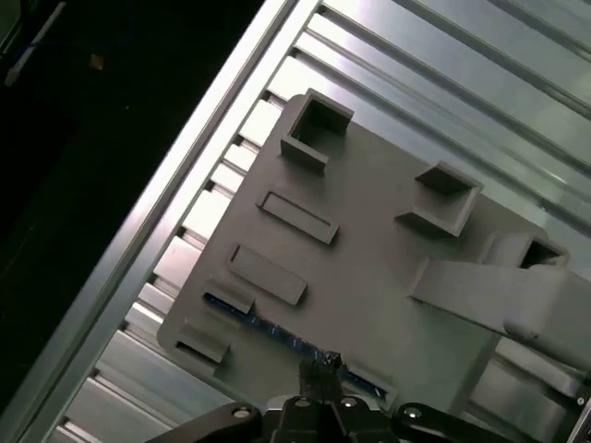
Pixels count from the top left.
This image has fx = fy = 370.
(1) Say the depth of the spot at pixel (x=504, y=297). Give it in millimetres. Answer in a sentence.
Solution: Its depth is about 144 millimetres.
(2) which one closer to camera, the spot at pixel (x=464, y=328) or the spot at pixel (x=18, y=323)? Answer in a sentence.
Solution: That's the spot at pixel (x=464, y=328).
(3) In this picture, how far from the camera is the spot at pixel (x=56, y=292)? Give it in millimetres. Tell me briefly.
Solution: About 1031 millimetres.
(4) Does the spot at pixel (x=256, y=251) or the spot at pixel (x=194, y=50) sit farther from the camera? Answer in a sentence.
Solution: The spot at pixel (x=194, y=50), it's more distant.
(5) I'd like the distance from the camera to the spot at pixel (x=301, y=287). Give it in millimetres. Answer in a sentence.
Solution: It's 249 millimetres away.
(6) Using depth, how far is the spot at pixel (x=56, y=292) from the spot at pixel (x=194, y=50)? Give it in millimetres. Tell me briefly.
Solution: Somewhere around 805 millimetres.
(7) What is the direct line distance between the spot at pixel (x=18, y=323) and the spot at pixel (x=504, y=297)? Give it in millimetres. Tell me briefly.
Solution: Looks like 1261 millimetres.
